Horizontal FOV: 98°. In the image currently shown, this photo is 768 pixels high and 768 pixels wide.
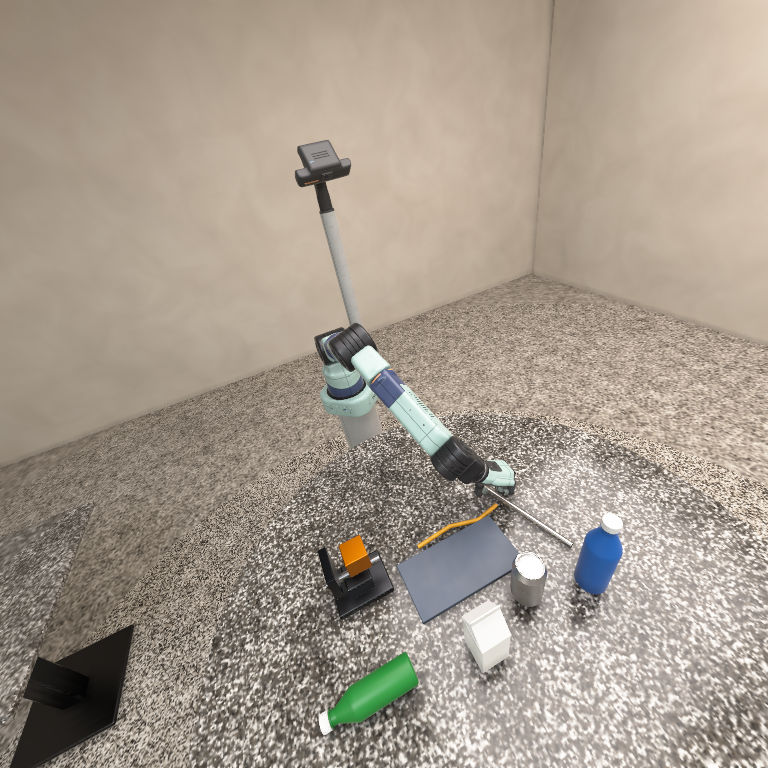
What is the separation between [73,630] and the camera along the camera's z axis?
5.130ft

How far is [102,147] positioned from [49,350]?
4.858 ft

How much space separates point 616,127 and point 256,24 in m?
2.63

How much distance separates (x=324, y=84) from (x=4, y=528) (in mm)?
3682

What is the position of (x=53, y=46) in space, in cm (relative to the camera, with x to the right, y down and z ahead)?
(-181.0, -184.8, 182.9)

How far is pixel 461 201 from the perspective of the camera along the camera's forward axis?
316.5 centimetres

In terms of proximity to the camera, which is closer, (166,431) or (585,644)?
(585,644)

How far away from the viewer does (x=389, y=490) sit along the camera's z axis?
3.171ft

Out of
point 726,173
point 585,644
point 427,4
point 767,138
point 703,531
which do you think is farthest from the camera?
point 427,4

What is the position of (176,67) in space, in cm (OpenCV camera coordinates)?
(-126.9, -193.6, 204.4)

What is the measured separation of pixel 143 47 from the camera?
195.5 cm

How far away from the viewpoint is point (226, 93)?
218.5cm

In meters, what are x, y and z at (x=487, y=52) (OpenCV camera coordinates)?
(0.822, -2.632, 2.652)

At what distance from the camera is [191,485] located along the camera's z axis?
2.17 m

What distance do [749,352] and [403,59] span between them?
3164 mm

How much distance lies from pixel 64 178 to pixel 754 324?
4.58 meters

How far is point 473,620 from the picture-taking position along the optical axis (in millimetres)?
563

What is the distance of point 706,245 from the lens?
7.620 ft

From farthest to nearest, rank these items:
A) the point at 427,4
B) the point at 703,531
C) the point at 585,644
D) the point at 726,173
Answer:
the point at 427,4 → the point at 726,173 → the point at 703,531 → the point at 585,644

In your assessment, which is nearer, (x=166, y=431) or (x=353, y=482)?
(x=353, y=482)

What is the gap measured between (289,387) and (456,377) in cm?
142.0

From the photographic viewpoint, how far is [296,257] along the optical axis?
2.84 m

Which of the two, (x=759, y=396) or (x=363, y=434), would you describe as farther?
(x=759, y=396)
